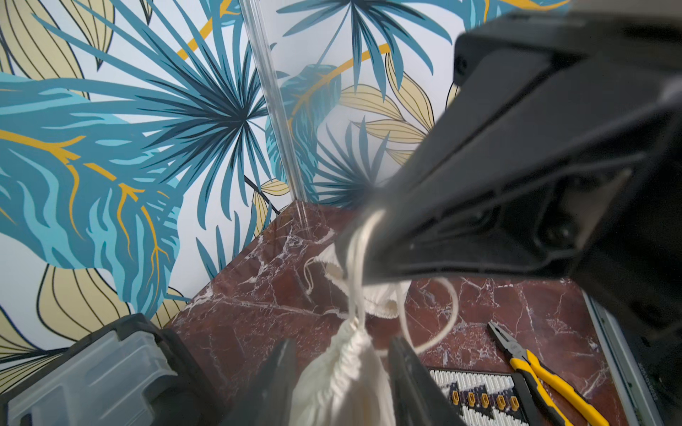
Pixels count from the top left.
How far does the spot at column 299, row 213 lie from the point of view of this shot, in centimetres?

Approximately 74 cm

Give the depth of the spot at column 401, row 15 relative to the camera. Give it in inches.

Approximately 18 in

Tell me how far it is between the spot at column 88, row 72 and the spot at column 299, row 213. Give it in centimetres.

Approximately 50 cm

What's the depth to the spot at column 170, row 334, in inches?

Approximately 13 in

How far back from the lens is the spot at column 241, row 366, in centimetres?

Approximately 39 cm

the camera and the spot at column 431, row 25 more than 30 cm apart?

Yep

